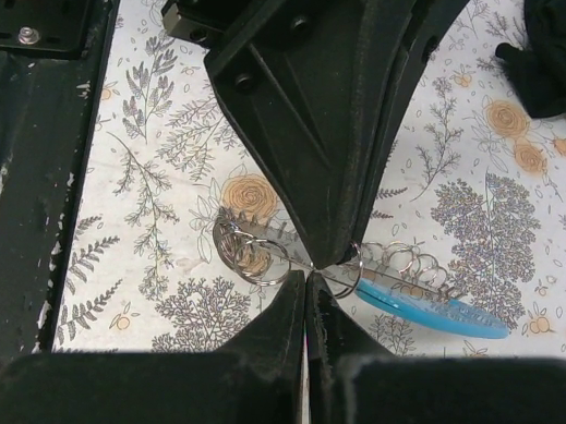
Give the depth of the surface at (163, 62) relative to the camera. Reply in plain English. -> Seen from the camera, the surface at (163, 62) lies at a depth of 13.6 inches.
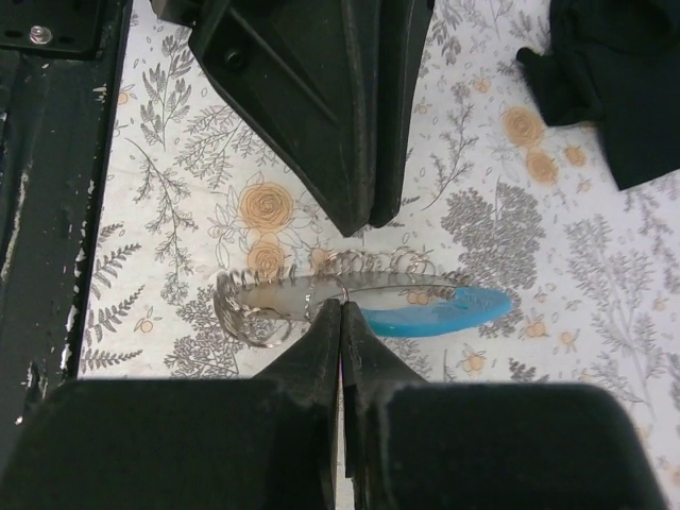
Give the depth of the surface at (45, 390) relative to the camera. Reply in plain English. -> Seen from the camera, the surface at (45, 390) lies at a depth of 9.9 inches.
